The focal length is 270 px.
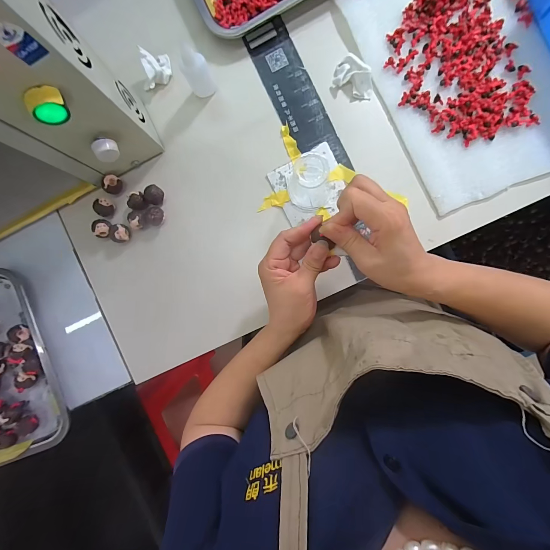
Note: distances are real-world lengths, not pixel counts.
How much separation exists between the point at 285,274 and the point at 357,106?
254 mm

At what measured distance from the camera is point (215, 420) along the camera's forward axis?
0.327 meters

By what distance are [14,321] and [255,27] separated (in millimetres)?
538

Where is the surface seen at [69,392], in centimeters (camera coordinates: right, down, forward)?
(-28.6, 16.3, 38.5)

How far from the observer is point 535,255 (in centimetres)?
87.9

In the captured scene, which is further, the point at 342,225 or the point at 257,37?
the point at 257,37

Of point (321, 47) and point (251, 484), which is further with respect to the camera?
point (321, 47)

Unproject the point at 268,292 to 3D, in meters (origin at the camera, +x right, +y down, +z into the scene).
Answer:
(-0.007, 0.019, 0.292)

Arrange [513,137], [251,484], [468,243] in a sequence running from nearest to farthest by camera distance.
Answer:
[251,484] < [513,137] < [468,243]

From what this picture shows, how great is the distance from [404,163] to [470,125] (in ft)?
0.276

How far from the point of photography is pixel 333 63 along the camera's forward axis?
0.363 m

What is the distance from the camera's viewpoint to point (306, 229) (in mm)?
276

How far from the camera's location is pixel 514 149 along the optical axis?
336mm

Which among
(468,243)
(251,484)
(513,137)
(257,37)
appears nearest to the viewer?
(251,484)

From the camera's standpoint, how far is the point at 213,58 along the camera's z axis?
0.383 m

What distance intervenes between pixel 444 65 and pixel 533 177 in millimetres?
175

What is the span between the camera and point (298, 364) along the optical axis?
0.912ft

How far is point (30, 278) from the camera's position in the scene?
39.4cm

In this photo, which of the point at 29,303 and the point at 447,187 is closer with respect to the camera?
the point at 447,187

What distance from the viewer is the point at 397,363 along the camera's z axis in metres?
0.191

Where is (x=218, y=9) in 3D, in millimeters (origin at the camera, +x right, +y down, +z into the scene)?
(-76, -359, 376)

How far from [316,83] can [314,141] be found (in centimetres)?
7.6

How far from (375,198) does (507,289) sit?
0.163 meters
